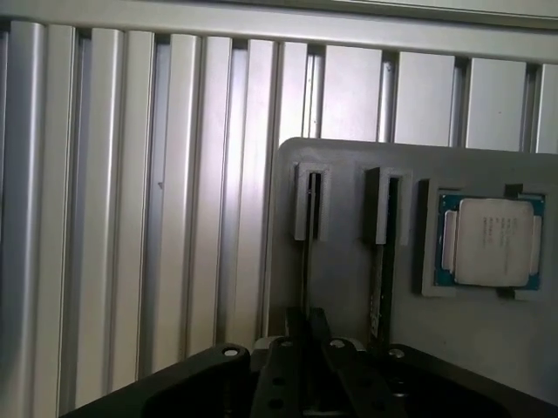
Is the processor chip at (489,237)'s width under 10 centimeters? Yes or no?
Yes.
